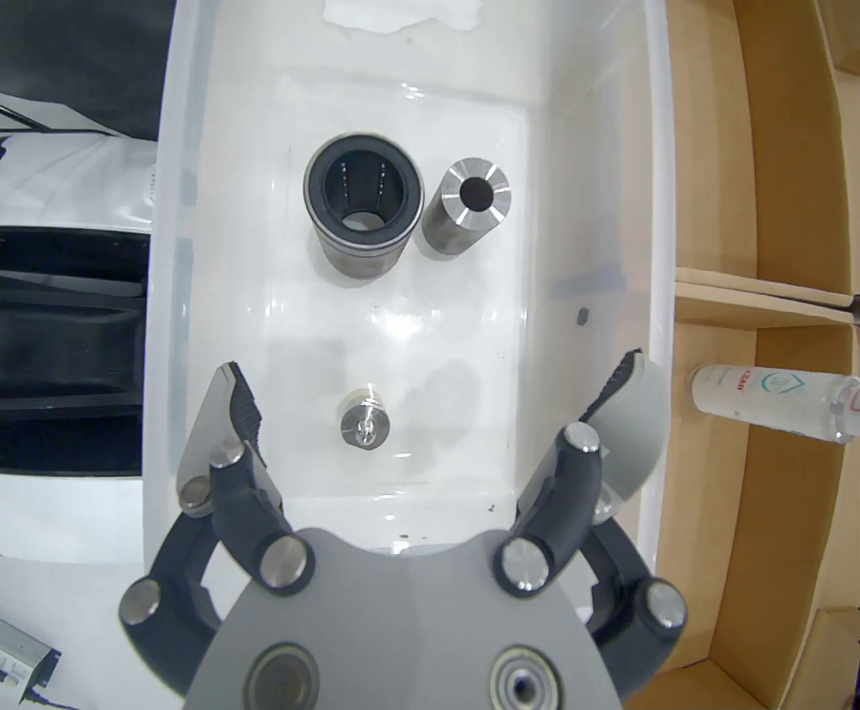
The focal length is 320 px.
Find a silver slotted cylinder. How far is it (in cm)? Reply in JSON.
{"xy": [466, 209], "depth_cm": 16.3}
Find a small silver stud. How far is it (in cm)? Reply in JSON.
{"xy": [365, 426], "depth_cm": 16.2}
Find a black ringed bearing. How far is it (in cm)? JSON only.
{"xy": [362, 201], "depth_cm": 18.7}
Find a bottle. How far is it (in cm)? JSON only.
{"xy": [765, 401], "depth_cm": 18.9}
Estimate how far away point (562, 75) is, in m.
0.188
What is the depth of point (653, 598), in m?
0.063
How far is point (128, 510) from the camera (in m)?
0.393
